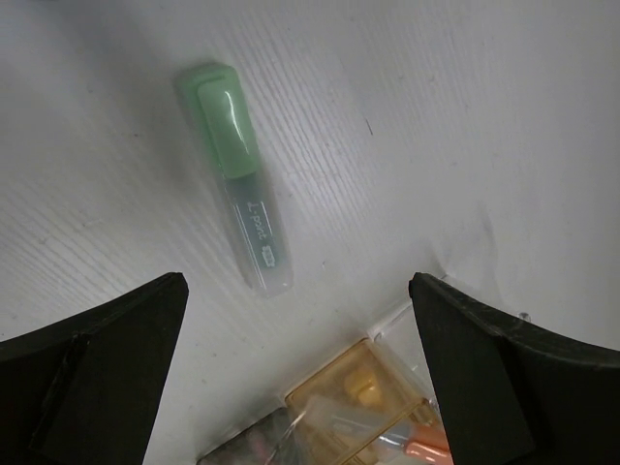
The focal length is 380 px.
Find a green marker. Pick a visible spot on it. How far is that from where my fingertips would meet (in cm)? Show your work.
Where the fingertips would meet: pixel (297, 279), depth ≈ 14.9 cm
Green marker: pixel (211, 92), depth ≈ 15.0 cm
Forward = object depth − fingertip depth = 15.0 − 14.9 = 0.1 cm
Right of the fingertips ≈ -3.4 cm
Down from the fingertips ≈ -7.4 cm
Straight-line distance = √(forward² + right² + down²) = √(0.1² + (-3.4)² + (-7.4)²) = 8.1 cm
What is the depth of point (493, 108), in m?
0.228
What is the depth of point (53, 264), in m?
0.169
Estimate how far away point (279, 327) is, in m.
0.235
